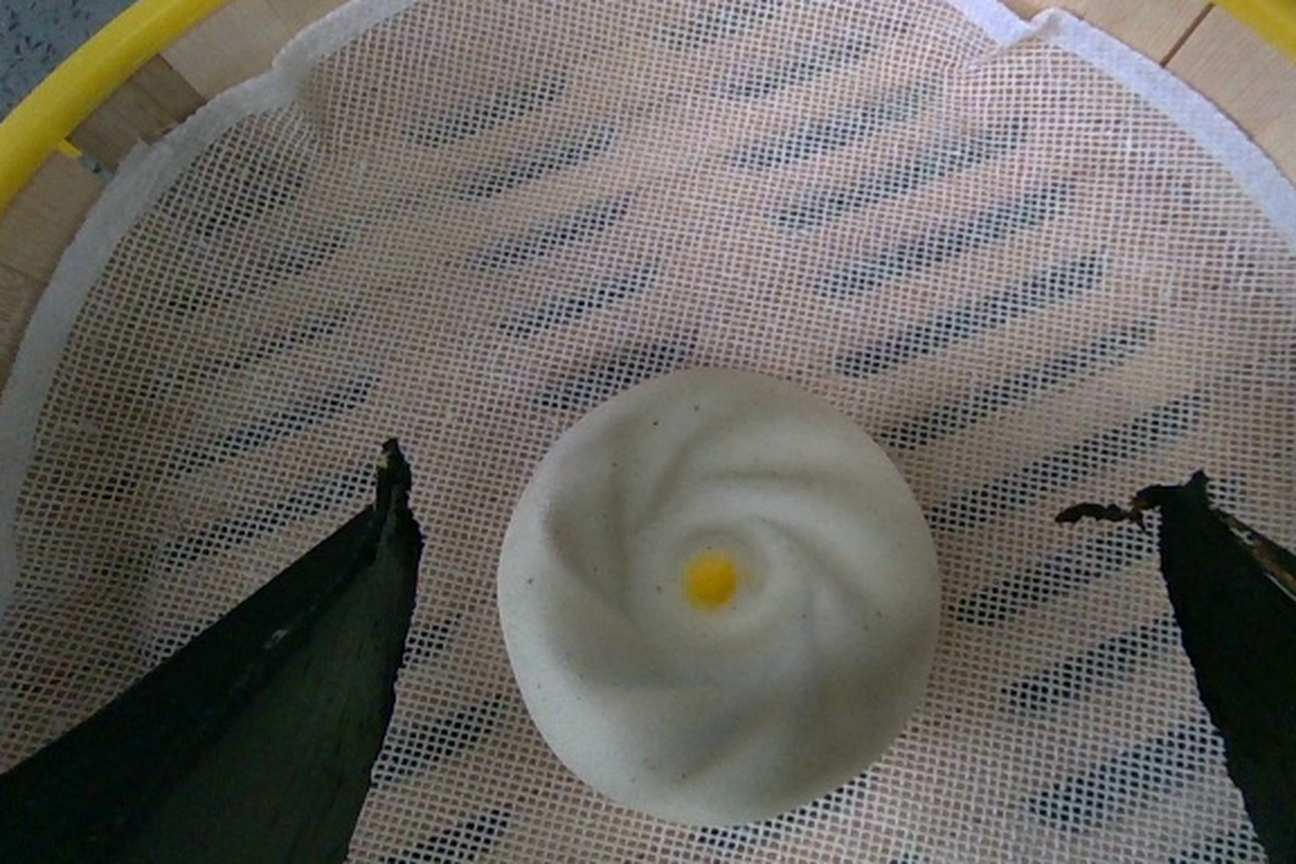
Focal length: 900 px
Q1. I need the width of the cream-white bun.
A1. 5.2 centimetres

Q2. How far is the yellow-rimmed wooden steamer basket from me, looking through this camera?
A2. 14.3 centimetres

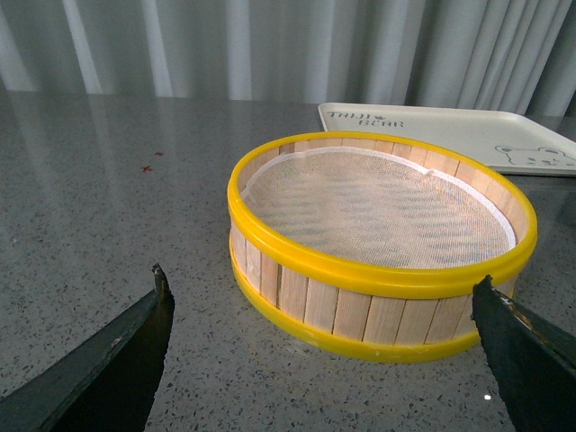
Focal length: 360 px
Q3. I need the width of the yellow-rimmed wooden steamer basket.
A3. 17.4 centimetres

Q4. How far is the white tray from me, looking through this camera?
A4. 57.6 centimetres

